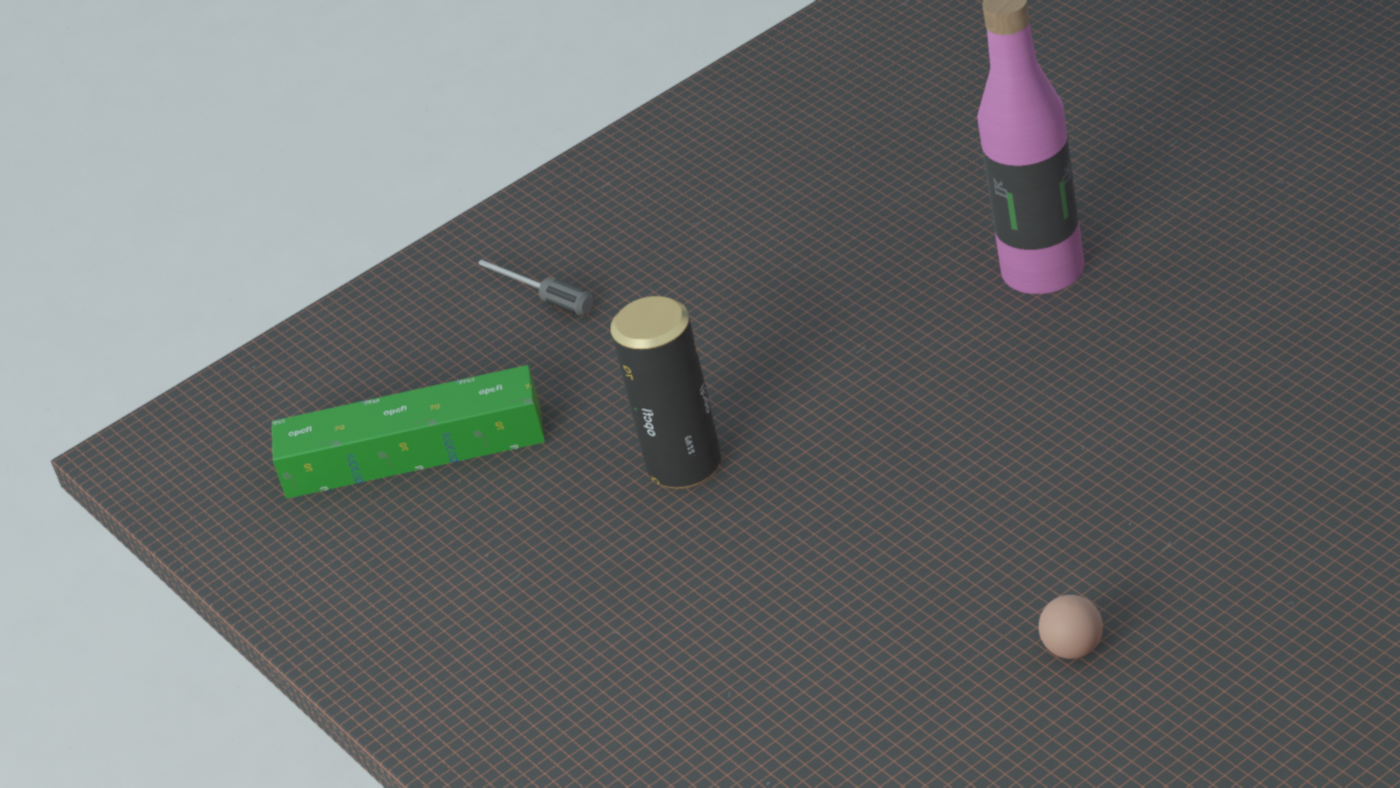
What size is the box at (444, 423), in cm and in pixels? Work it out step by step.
True span ≈ 19.1 cm
Endpoints: (273, 461), (539, 403)
Span in the image = √((539 − 273)² + (461 − 403)²) = 272 px
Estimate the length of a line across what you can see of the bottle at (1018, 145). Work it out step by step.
True span ≈ 5.9 cm
Endpoints: (982, 151), (1067, 139)
Span in the image = √((1067 − 982)² + (151 − 139)²) = 86 px
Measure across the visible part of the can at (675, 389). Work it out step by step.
True span ≈ 5.2 cm
Endpoints: (629, 401), (704, 383)
Span in the image = √((704 − 629)² + (401 − 383)²) = 77 px
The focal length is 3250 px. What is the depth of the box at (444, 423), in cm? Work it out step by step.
Depth = focal length × true span / span in the image = 3250 × 19.1 / 272 = 228.2 cm
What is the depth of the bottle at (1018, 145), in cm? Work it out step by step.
Depth = focal length × true span / span in the image = 3250 × 5.9 / 86 = 223.0 cm
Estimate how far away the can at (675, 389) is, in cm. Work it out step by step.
Depth = focal length × true span / span in the image = 3250 × 5.2 / 77 = 219.5 cm
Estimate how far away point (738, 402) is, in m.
2.294
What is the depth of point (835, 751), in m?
2.021
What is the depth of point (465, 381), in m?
2.307
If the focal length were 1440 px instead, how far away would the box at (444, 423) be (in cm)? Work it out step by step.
Depth = focal length × true span / span in the image = 1440 × 19.1 / 272 = 101.1 cm
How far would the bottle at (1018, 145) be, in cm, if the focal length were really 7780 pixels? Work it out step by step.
Depth = focal length × true span / span in the image = 7780 × 5.9 / 86 = 533.7 cm
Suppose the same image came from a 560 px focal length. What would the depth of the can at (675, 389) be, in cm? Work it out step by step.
Depth = focal length × true span / span in the image = 560 × 5.2 / 77 = 37.8 cm
